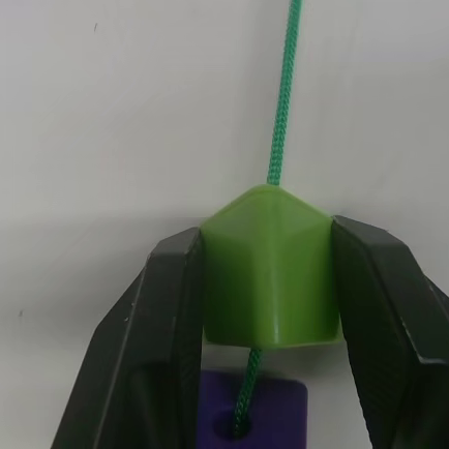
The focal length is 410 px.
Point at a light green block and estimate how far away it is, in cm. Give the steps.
Location: (267, 268)
Endpoints: (264, 185), (273, 347)
Size in pixels = sqrt((273 - 264)^2 + (347 - 185)^2) = 162 px
True size ≈ 3.5 cm
Depth = focal length * true size / size in pixels = 410 * 3.5 / 162 = 8.9 cm
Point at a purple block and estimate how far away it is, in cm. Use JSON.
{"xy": [257, 413], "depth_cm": 8.9}
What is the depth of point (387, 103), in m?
0.105
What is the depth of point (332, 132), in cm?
10.5
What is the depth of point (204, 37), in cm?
11.2
